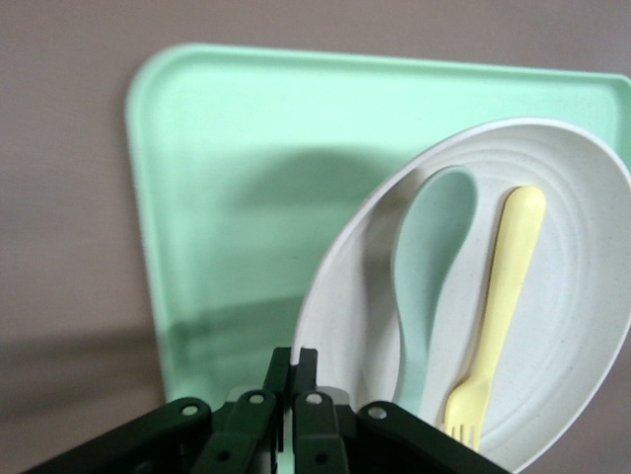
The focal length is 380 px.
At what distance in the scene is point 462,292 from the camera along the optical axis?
194 millimetres

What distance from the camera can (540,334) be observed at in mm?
217

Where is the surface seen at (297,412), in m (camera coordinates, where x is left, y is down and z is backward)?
(0.006, 0.051, -0.114)

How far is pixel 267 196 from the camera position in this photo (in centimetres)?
19.6

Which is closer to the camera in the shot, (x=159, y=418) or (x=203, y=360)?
(x=159, y=418)

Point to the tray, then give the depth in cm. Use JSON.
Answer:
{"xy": [227, 149], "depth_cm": 18.5}

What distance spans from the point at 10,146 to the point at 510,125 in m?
0.197

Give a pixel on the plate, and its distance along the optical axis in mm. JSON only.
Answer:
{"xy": [576, 295], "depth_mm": 212}

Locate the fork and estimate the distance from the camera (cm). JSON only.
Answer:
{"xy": [502, 295], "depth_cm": 19.4}

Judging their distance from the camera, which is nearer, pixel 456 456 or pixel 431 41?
pixel 456 456

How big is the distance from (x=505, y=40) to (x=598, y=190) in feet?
0.441

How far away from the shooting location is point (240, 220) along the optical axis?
19.2cm

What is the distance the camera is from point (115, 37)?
16.2cm

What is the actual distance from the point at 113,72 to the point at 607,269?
0.853ft

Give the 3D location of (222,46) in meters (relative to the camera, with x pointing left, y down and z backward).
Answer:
(0.045, -0.090, -0.177)

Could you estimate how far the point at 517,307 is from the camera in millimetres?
209

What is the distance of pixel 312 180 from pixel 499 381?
0.156m

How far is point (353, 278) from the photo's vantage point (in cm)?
16.1

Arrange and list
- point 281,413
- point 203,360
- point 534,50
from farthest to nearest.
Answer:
1. point 534,50
2. point 203,360
3. point 281,413

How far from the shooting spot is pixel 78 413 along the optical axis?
0.177m
